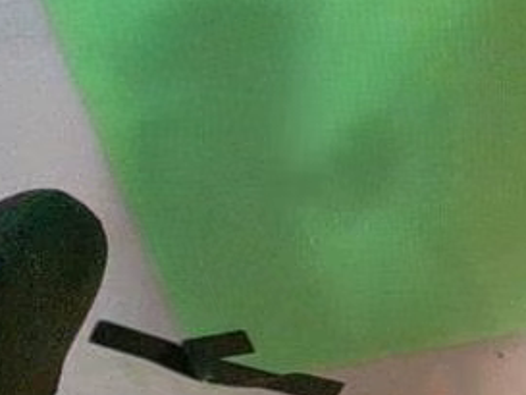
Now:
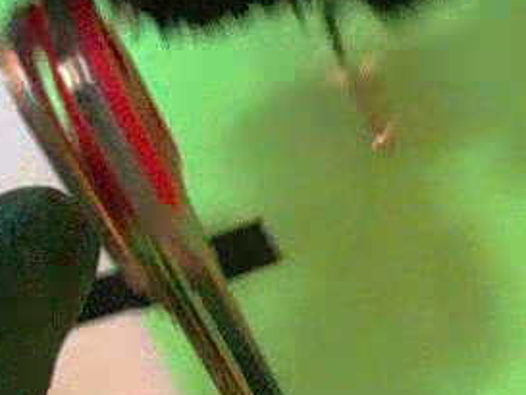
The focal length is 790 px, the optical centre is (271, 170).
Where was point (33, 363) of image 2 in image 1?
on the gripper
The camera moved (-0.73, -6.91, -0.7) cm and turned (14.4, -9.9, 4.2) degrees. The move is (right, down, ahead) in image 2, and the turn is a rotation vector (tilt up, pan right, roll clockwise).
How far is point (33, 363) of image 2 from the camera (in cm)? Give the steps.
In image 1: it moves with the camera, so can't triangulate
Depth by eye ~ 8.1 cm
